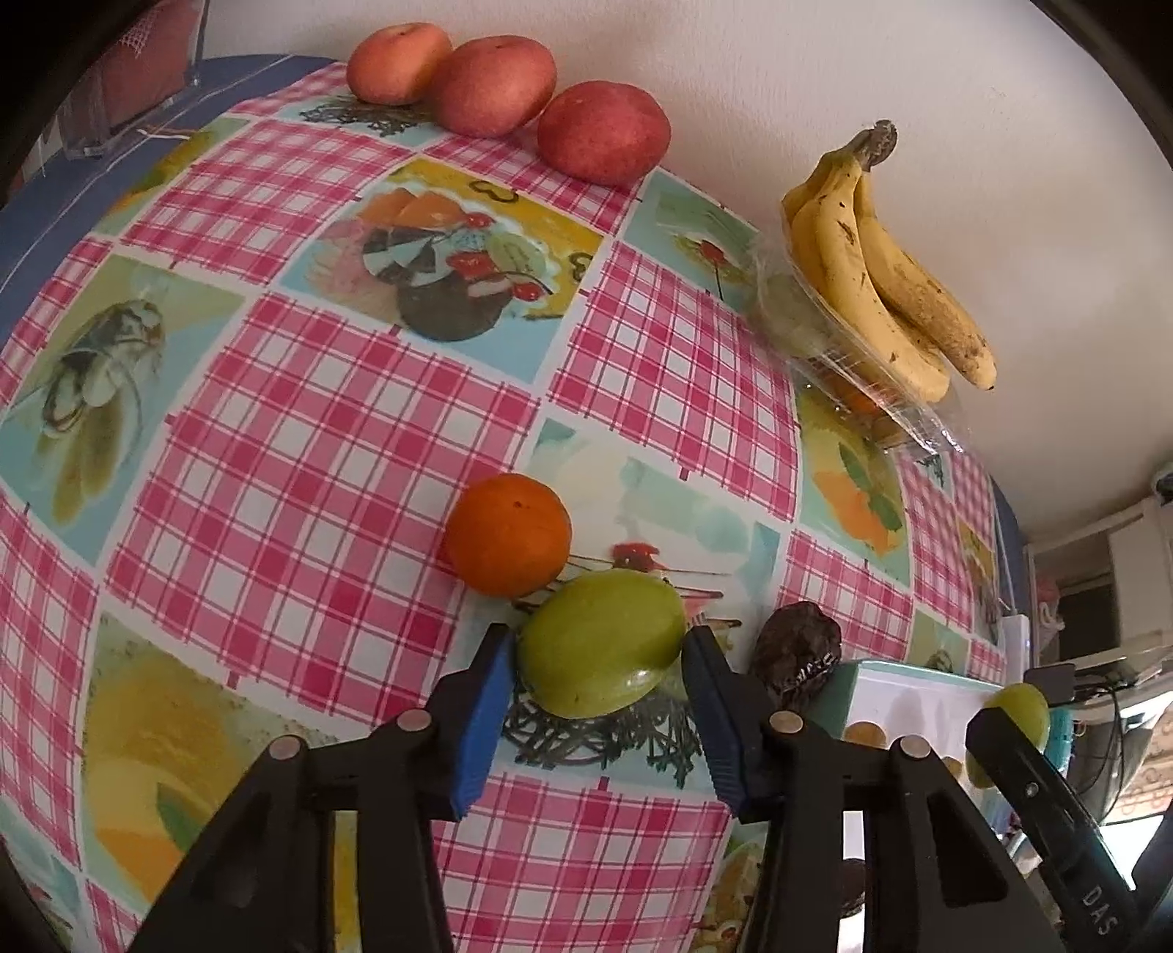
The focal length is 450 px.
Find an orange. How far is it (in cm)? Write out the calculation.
Pixel: (508, 534)
Edges: (453, 509), (565, 565)
Size in pixels = sqrt((565 - 453)^2 + (565 - 509)^2) = 125 px
Physical size: about 3.4 cm
Depth = focal length * physical size / size in pixels = 450 * 3.4 / 125 = 12.2 cm
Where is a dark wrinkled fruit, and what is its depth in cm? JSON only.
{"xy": [800, 655], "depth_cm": 14.8}
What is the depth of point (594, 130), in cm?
17.7
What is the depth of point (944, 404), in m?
0.24
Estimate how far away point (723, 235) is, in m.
0.26
